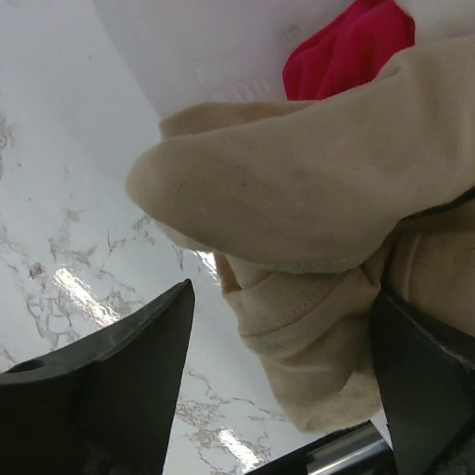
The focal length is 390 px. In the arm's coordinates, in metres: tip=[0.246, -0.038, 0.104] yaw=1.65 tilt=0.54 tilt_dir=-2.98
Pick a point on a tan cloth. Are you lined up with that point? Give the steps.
Tan cloth: at (300, 192)
Where the gripper would land: (277, 292)
Offset right in the picture ≈ 0.008 m
Offset up in the picture ≈ 0.049 m
Picture right, in the arm's axes = (cos(yaw), sin(yaw)) = (cos(1.65), sin(1.65)) = (-0.079, 0.997)
Picture up, in the arm's axes = (-sin(yaw), cos(yaw)) = (-0.997, -0.079)
Move = offset right × picture right + offset up × picture up = 0.008 × (-0.079, 0.997) + 0.049 × (-0.997, -0.079) = (-0.049, 0.004) m
Target = tip + move = (0.246, -0.038) + (-0.049, 0.004) = (0.197, -0.034) m
Distance to move = √((-0.049)² + 0.004²) = 0.049 m
Lined up (within 0.02 m)? 0.049 ≥ 0.02, so no
